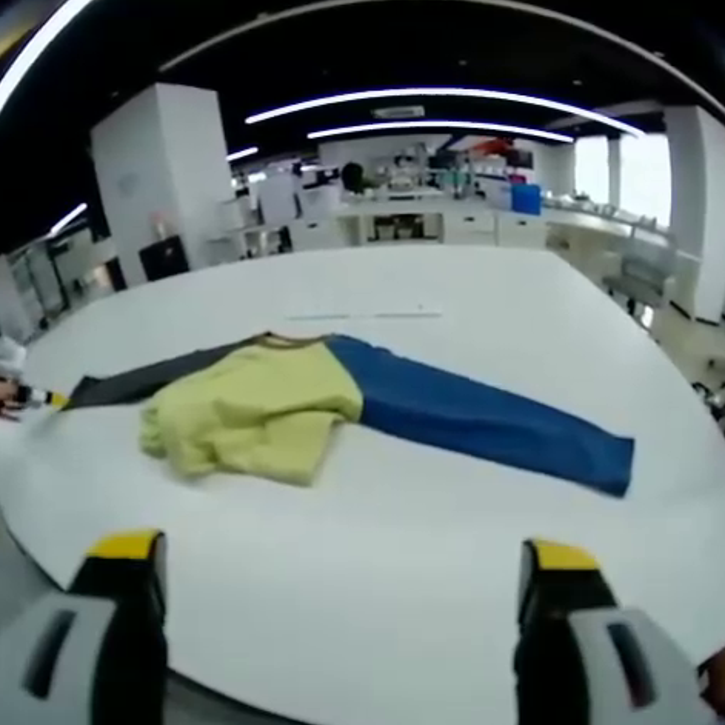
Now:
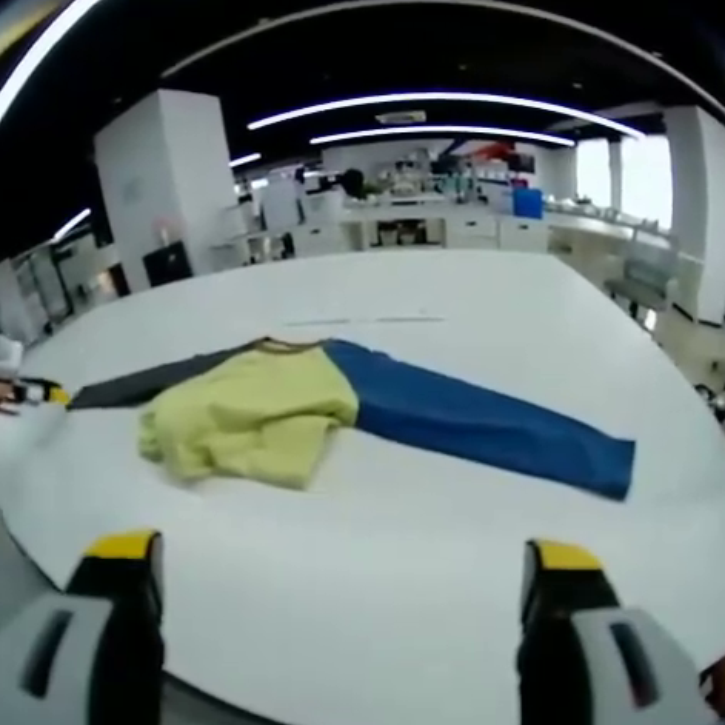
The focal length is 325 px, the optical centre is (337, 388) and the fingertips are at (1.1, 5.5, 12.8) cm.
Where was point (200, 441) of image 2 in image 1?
[204, 436]
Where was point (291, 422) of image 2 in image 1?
[295, 418]
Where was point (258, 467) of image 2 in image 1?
[262, 463]
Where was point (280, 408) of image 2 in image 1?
[284, 404]
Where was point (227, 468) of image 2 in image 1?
[230, 464]
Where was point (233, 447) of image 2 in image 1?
[237, 443]
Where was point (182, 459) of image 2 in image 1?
[185, 455]
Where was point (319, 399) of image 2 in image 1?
[322, 395]
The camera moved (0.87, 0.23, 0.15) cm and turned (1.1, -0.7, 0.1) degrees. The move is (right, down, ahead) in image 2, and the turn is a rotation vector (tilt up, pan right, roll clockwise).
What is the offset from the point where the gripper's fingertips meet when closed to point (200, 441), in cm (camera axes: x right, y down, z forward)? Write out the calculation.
Same point in image 1: (204, 436)
Lens distortion: small
Corrected for the turn = (204, 436) rotated by (-1.1, 0.7, -0.1) degrees = (208, 442)
Shift in x = 208 - 200 = 8 px, too small to triangulate
Estimated depth ≈ 31.9 cm
Right of the camera ≈ -14.5 cm
Down from the camera ≈ 5.6 cm
Offset = (right, down, depth) - fingertips = (-14.5, 5.6, 31.9) - (1.1, 5.5, 12.8) = (-15.6, 0.1, 19.1) cm
Between the fingers? no
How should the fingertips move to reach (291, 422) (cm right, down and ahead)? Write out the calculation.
Same point in image 1: (295, 418)
Lens distortion: small
Corrected for the turn = (295, 418) rotated by (-1.1, 0.7, -0.1) degrees = (299, 424)
Shift in x = 299 - 291 = 8 px, too small to triangulate
Estimated depth ≈ 33.8 cm
Right of the camera = (x - centre x) · depth / focal length = (291 - 337) · 33.8 / 325 = -4.8 cm
Down from the camera = (y - centre y) · depth / focal length = (422 - 388) · 33.8 / 325 = 3.5 cm
Offset = (right, down, depth) - fingertips = (-4.8, 3.5, 33.8) - (1.1, 5.5, 12.8) = (-5.9, -2.0, 21.0) cm
Between the fingers? no
